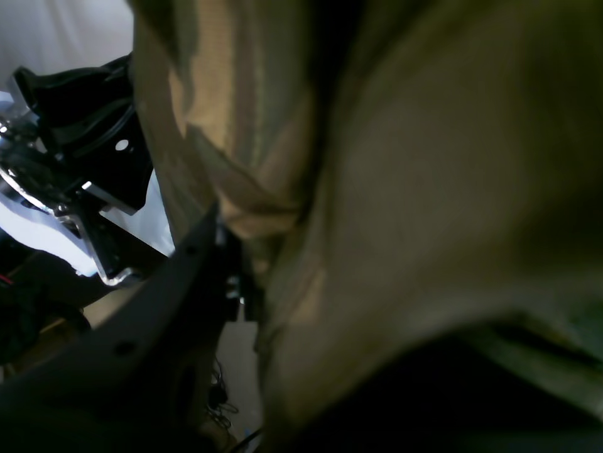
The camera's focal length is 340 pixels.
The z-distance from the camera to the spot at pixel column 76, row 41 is 10 inches.
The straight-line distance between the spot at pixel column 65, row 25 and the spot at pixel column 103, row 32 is 2 inches.
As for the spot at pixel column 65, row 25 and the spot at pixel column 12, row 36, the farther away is the spot at pixel column 12, row 36.
